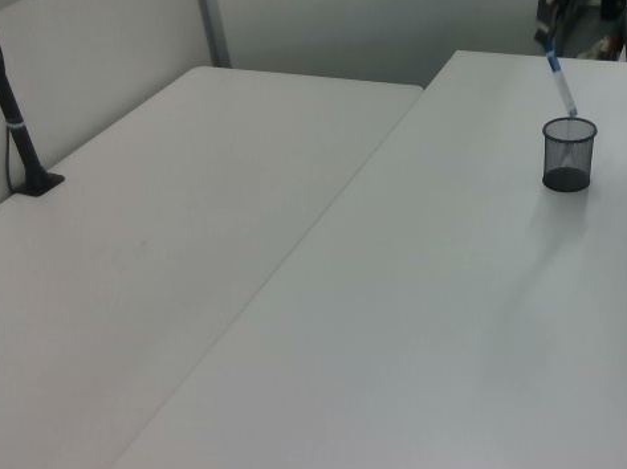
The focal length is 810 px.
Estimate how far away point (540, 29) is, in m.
1.26
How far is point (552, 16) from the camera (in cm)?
120.7
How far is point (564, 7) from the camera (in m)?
1.22
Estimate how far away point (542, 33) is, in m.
1.26
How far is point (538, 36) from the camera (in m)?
1.27
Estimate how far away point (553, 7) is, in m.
1.18
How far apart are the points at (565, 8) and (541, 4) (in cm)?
4.7
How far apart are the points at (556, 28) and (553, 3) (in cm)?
10.1
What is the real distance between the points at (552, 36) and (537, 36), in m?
0.03
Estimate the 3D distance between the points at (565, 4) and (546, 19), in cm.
3.4
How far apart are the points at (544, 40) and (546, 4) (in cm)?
9.5
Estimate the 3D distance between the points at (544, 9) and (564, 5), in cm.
3.6
